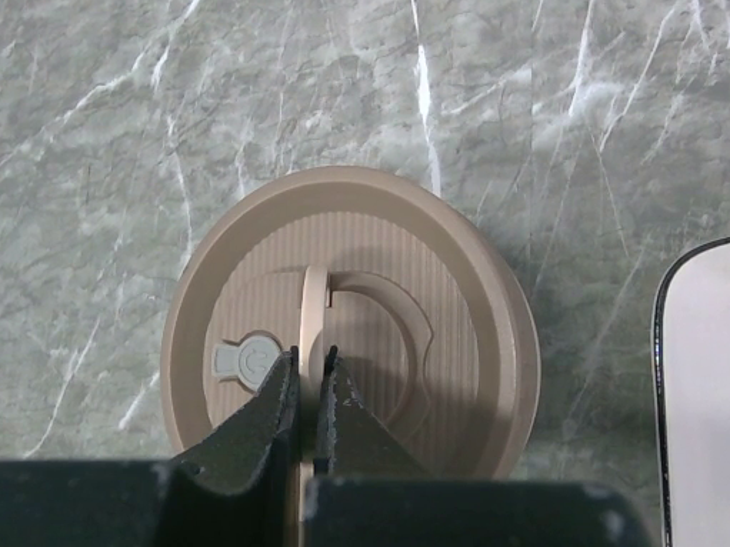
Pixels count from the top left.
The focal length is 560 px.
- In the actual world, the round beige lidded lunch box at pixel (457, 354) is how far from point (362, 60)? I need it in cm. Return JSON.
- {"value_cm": 15.1}
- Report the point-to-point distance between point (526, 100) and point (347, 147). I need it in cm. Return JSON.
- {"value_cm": 7.5}
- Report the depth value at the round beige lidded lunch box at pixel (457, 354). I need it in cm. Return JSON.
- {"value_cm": 15.6}
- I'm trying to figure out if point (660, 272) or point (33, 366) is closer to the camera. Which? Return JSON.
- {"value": "point (660, 272)"}
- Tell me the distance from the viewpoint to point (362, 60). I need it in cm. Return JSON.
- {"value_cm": 24.9}
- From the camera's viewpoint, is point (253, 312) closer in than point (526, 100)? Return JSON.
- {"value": true}
